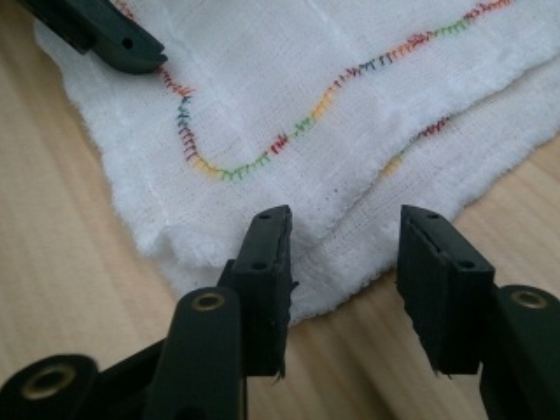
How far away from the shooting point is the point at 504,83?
11.7 cm

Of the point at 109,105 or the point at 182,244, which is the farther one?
the point at 109,105

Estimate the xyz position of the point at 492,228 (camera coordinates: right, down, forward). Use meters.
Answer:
(0.060, 0.005, 0.103)

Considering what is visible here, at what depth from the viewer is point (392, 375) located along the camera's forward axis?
10.6cm

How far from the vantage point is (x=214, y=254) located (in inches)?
3.86

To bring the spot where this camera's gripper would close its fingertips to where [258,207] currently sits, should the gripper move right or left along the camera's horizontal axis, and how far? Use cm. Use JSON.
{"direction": "left", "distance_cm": 2.4}

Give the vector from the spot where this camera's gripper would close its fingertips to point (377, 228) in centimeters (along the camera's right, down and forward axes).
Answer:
(0.7, -0.2, -1.3)

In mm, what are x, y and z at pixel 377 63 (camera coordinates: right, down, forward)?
(33, -50, 127)

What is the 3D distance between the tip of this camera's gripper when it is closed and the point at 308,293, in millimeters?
24

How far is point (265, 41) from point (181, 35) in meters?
0.036

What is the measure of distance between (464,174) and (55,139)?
13.6 centimetres

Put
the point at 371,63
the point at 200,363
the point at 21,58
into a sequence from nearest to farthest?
the point at 200,363 < the point at 371,63 < the point at 21,58

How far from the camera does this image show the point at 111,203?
0.109m

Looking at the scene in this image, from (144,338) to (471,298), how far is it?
0.087 m

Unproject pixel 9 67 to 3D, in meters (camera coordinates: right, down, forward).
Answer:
(-0.103, -0.055, 0.154)

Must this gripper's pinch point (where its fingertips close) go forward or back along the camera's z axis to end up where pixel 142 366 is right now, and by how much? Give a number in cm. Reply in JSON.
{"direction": "back", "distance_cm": 5.1}

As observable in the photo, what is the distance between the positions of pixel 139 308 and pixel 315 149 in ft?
0.214

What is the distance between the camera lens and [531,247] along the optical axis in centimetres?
11.4

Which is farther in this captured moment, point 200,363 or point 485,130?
point 485,130

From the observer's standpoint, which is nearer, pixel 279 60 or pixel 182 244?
pixel 182 244

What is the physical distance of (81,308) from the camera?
11.6 cm

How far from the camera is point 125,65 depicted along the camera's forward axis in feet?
0.419

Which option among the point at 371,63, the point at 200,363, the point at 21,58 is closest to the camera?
the point at 200,363

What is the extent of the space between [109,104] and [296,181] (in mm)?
69

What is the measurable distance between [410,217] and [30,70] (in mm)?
153

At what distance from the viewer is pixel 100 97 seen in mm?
129

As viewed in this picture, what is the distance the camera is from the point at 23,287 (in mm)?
120
